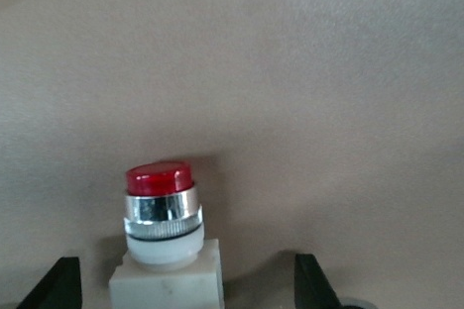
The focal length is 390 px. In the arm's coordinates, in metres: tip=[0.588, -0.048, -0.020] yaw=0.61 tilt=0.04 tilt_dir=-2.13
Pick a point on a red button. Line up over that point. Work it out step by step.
Red button: at (164, 260)
Where the gripper would land: (189, 266)
Error right in the picture ≈ -0.005 m
Error up in the picture ≈ 0.016 m
Picture right, in the arm's axes = (cos(yaw), sin(yaw)) = (cos(0.61), sin(0.61)) = (0.820, 0.573)
Picture up, in the arm's axes = (-sin(yaw), cos(yaw)) = (-0.573, 0.820)
Move = error right * picture right + error up * picture up = -0.005 * (0.820, 0.573) + 0.016 * (-0.573, 0.820) = (-0.013, 0.010) m
New position = tip + move = (0.588, -0.048) + (-0.013, 0.010) = (0.575, -0.038) m
Length of the move = sqrt((-0.013)^2 + 0.010^2) = 0.016 m
Lined up to begin with (within 0.02 m)? 0.016 < 0.02, so yes
